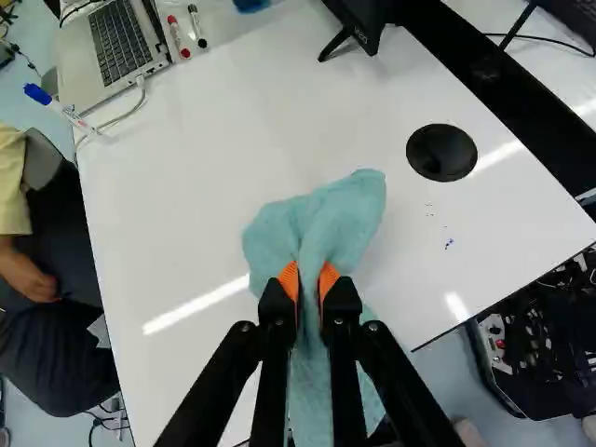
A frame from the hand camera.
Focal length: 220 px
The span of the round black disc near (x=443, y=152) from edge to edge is 9.0 cm.
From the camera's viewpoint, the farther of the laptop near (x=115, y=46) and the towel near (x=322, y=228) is the laptop.
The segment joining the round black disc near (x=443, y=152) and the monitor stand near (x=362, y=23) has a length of 19.6 cm.
